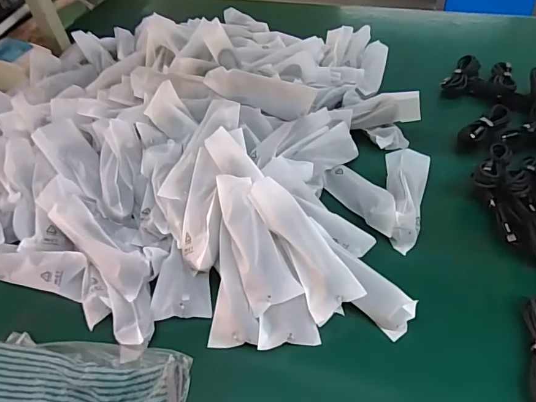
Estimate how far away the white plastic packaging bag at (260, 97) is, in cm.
58.8
